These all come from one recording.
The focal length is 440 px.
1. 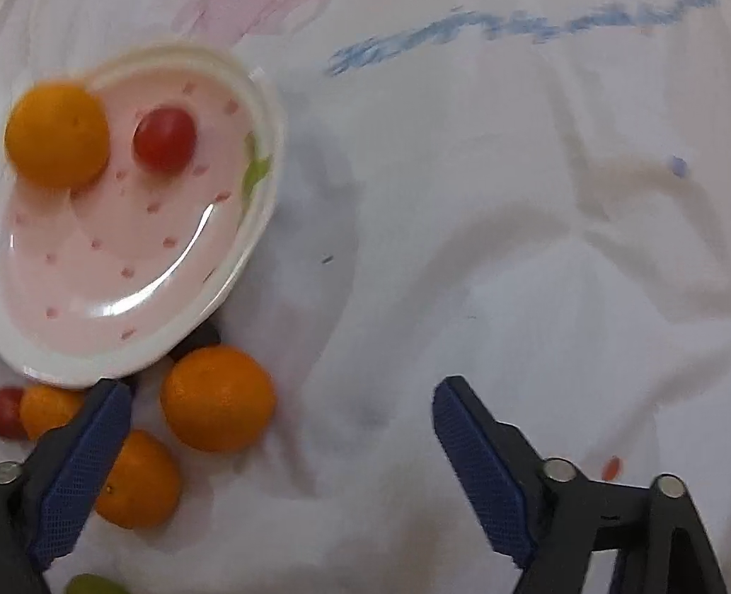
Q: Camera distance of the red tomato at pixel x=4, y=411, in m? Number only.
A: 0.156
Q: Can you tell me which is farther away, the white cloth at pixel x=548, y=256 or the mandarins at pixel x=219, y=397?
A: white cloth
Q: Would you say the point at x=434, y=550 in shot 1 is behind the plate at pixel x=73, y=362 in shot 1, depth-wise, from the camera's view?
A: No.
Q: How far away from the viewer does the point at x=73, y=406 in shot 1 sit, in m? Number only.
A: 0.153
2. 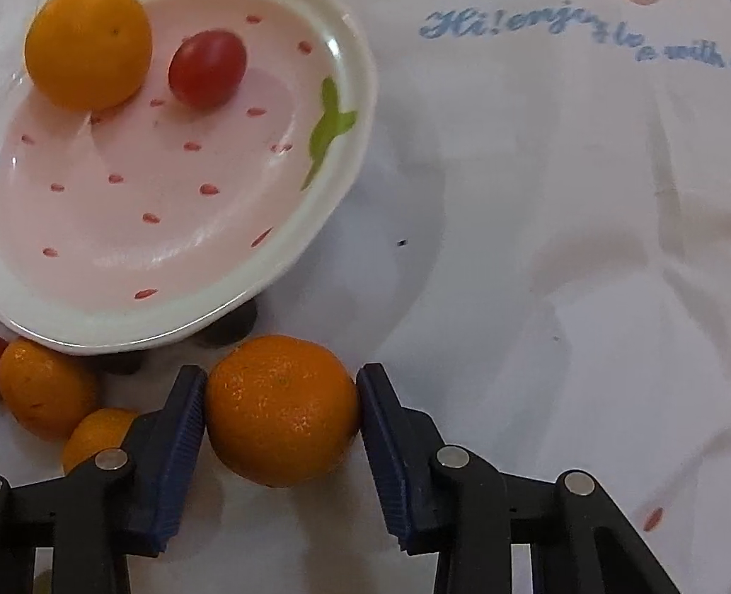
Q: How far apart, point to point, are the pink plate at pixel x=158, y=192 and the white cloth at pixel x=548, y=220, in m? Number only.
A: 0.154
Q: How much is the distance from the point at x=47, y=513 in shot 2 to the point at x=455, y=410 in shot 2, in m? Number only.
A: 0.117
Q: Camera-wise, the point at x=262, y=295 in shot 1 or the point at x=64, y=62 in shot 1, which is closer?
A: point at x=262, y=295 in shot 1
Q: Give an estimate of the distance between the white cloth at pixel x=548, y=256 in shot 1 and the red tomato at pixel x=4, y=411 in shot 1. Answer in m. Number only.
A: 0.263
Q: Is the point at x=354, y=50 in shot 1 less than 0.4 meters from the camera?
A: Yes.
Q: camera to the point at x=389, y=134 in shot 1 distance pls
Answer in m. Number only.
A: 0.186
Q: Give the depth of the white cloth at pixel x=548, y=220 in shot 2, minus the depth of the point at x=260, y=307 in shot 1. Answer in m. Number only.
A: -0.034
